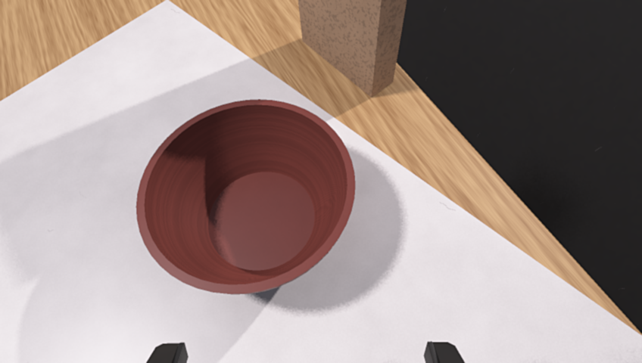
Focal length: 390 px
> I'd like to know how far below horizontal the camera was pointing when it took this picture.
61°.
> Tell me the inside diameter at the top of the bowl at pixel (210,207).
11 cm.
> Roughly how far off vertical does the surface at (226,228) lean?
90°.
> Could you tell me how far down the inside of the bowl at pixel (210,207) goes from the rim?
5 cm.
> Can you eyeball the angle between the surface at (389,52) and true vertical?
0°.
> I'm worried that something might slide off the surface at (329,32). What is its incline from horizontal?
90°.
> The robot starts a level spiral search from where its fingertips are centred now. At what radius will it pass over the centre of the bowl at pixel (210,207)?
10 cm.
